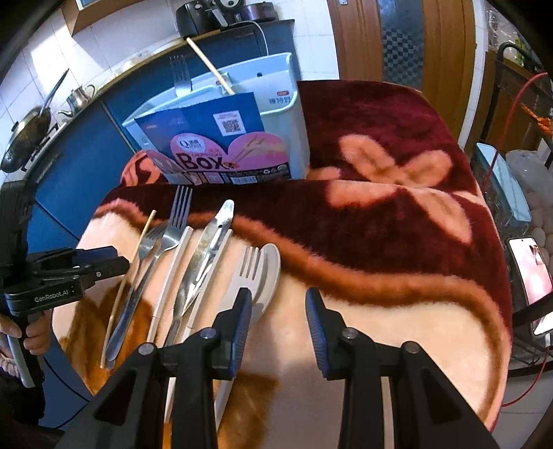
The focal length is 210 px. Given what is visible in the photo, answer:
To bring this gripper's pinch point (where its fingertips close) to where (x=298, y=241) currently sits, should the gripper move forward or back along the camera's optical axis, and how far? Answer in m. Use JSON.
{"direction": "forward", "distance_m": 0.032}

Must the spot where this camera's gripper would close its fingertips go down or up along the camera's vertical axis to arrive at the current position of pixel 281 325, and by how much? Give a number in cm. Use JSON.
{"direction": "down", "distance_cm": 2.0}

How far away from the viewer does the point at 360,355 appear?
0.063m

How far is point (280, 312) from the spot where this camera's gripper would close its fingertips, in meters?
0.014

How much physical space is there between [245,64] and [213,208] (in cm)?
15.0

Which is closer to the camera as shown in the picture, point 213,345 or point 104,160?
point 213,345

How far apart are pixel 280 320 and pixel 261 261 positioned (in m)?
0.043

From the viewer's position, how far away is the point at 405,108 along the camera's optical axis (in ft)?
0.776

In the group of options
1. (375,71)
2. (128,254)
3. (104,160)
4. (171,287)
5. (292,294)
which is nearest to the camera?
(292,294)

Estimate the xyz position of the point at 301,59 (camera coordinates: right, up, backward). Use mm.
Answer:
(166, 1254, -1065)

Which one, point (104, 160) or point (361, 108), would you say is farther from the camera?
point (104, 160)

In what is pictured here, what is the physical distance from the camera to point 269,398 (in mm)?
106

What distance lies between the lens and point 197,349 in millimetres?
66

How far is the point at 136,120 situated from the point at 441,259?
0.281 meters

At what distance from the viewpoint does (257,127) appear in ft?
0.469

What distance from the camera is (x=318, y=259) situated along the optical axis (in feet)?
0.492

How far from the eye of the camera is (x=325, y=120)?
251mm

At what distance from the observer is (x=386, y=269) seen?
0.439 feet

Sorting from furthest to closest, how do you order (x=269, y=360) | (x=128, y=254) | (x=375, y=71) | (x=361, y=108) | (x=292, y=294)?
(x=375, y=71) → (x=361, y=108) → (x=128, y=254) → (x=292, y=294) → (x=269, y=360)

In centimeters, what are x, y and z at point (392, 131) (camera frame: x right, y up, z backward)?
(14.6, 13.7, -21.3)

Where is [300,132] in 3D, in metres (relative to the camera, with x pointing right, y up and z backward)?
(0.022, 0.099, -0.178)

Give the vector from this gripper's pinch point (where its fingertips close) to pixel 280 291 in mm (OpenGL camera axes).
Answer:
(1, 1, -15)

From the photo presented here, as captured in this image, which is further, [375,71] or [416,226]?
[375,71]

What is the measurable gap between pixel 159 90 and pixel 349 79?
1.124 meters

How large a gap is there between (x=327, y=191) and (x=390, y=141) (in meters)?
0.117

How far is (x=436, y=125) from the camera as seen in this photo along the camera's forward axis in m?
0.203

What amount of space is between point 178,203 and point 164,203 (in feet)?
0.168
